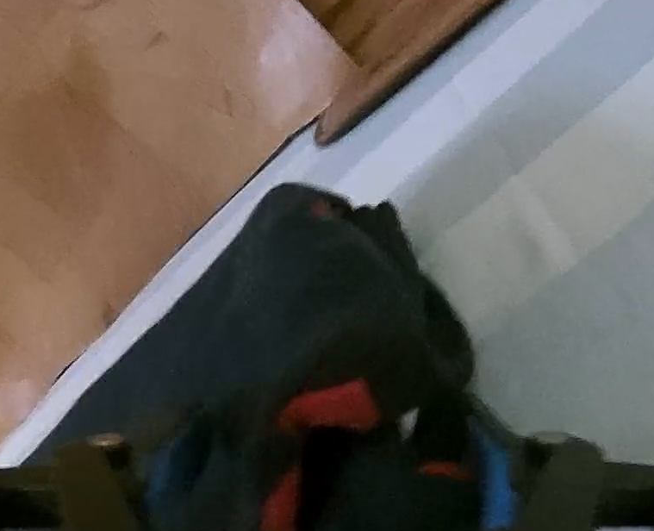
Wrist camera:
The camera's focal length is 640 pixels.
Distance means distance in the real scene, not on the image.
Input: how far is it the point at (125, 109) to the point at (644, 509)
Output: Around 41.6 cm
Input: Say which is more distant from the camera: the point at (253, 71) or the point at (77, 290).
Output: The point at (77, 290)
Input: Am I right that the point at (125, 109) is closer to the camera than the point at (14, 410), or not?
Output: Yes
Input: Which object lies further away from the lens, the point at (644, 509) or the point at (217, 195)?
Output: The point at (217, 195)
